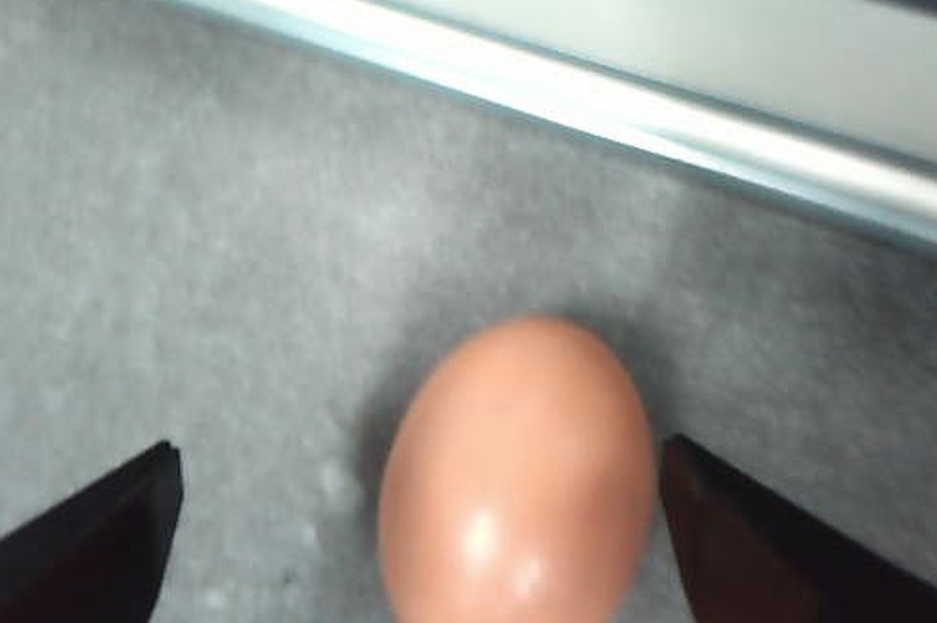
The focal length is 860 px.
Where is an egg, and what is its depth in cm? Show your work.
Location: (519, 495)
Opposite edges: (387, 459), (644, 545)
Span in pixels = sqrt((644 - 387)^2 + (545 - 459)^2) = 271 px
Actual span ≈ 4.4 cm
Distance = focal length * actual span / span in pixels = 860 * 4.4 / 271 = 14.0 cm
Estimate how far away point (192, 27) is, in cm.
21.5
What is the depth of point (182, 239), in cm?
19.4
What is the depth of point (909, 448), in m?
0.16
